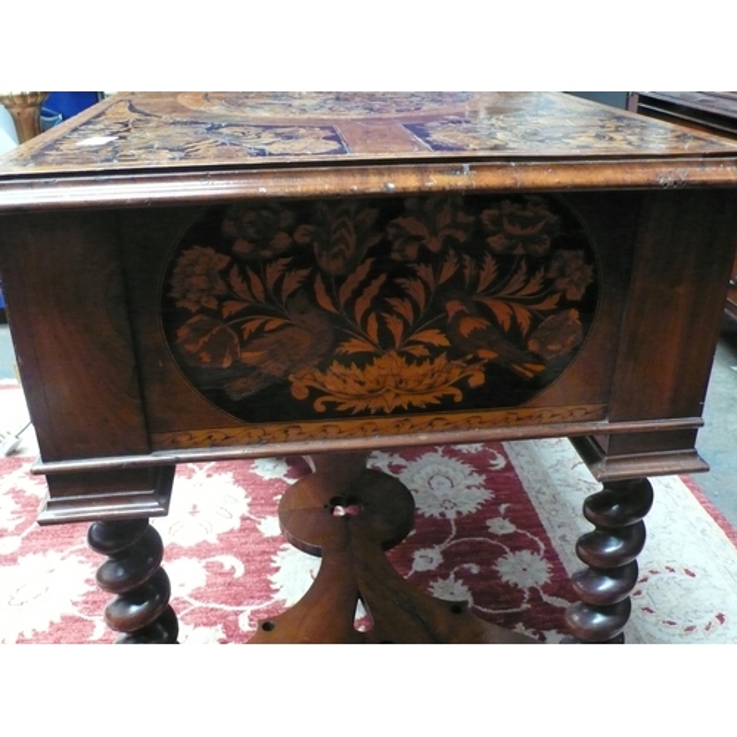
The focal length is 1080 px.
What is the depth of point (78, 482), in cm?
98.2
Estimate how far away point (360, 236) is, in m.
0.91
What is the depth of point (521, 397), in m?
0.99
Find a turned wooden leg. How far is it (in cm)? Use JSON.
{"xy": [609, 560], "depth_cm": 111.5}
